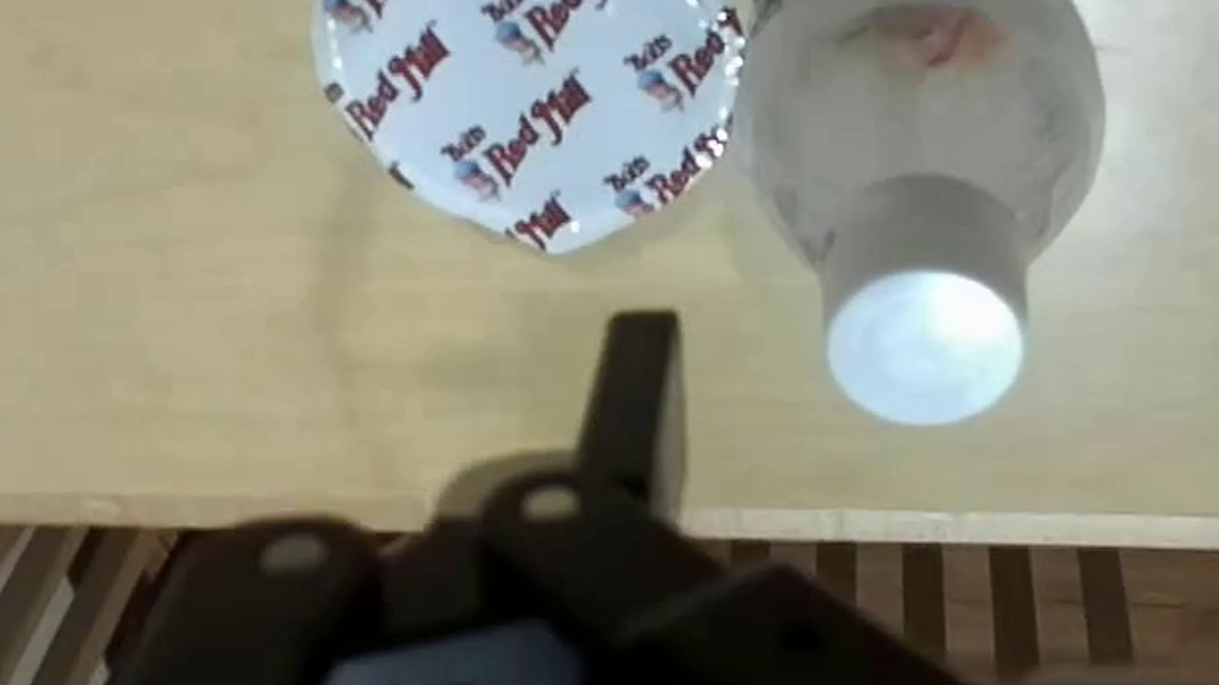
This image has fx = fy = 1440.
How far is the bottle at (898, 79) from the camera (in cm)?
25.1
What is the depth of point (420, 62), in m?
0.327
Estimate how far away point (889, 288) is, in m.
0.205
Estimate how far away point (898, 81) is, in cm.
23.1
